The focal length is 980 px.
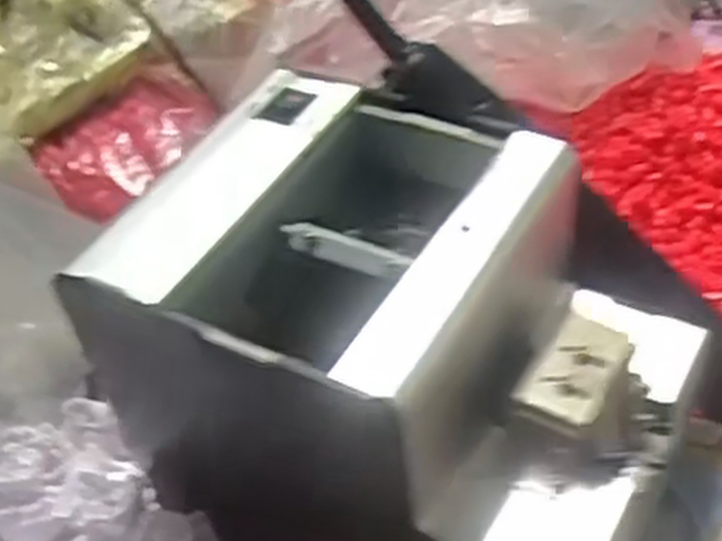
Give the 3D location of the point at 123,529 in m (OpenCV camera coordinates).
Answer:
(-0.089, 0.098, 0.370)

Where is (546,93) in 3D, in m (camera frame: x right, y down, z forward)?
(0.101, -0.095, 0.538)

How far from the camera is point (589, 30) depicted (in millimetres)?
518

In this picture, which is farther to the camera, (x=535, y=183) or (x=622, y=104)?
(x=622, y=104)

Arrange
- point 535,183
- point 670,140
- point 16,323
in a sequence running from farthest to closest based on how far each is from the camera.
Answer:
point 670,140 → point 16,323 → point 535,183

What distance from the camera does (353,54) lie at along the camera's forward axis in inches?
17.80

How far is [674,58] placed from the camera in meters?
0.541

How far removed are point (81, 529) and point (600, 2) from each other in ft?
1.171

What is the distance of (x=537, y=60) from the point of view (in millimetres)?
523

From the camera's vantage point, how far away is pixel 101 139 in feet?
1.813

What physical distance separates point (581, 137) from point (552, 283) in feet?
0.607

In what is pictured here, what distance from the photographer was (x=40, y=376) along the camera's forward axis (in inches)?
18.21

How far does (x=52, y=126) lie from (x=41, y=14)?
8.5cm

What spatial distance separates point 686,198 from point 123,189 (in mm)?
292

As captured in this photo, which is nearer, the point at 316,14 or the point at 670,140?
the point at 316,14

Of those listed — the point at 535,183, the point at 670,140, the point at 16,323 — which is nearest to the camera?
the point at 535,183

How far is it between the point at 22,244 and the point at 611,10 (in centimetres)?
31.3

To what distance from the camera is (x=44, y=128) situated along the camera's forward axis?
1.840 feet

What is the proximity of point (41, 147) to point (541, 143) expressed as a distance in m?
0.317

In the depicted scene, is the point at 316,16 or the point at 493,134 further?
the point at 316,16

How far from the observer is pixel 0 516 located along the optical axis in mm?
374

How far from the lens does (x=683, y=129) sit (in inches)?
20.29

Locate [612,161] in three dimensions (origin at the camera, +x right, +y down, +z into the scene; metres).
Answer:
(0.129, -0.055, 0.503)
